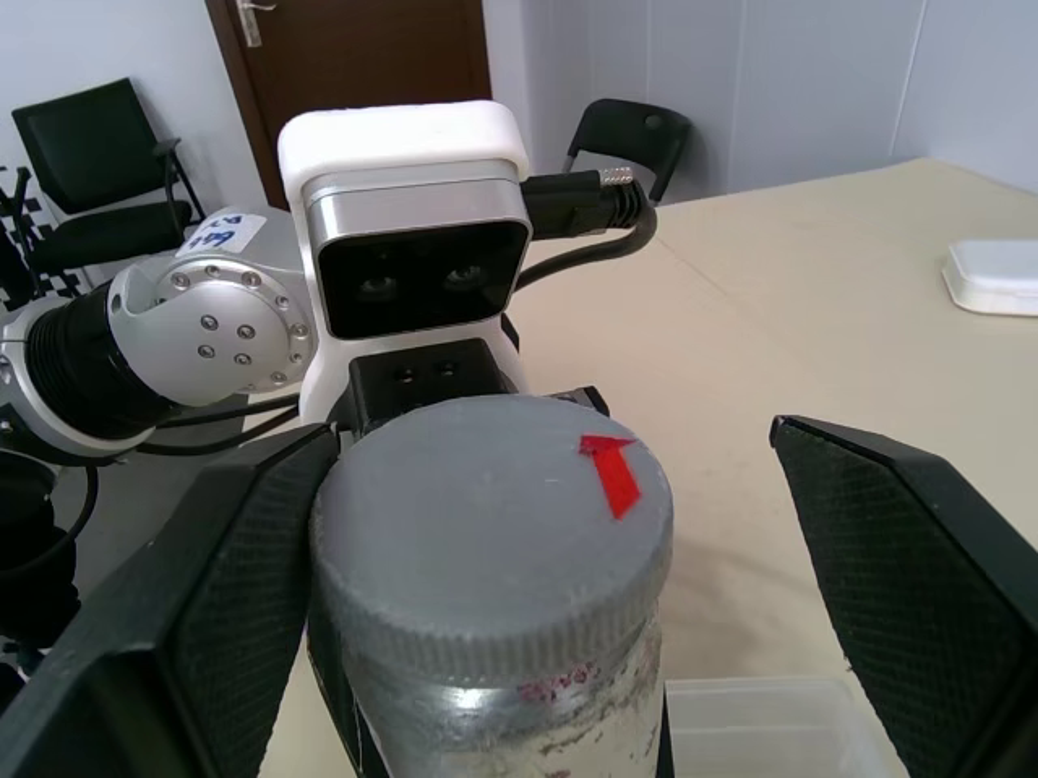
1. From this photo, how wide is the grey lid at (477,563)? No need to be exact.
roughly 44 millimetres
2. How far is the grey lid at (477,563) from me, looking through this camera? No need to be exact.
roughly 73 millimetres
